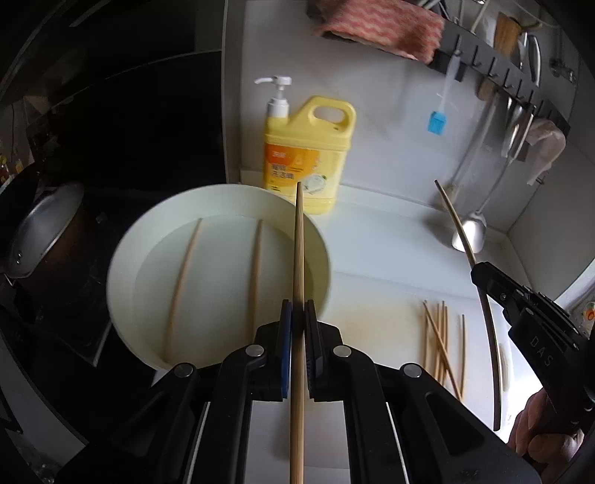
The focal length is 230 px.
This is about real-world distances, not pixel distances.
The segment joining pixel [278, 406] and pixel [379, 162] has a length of 18 inches.
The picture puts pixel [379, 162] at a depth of 16 inches.
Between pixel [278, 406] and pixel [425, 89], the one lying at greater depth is pixel [425, 89].
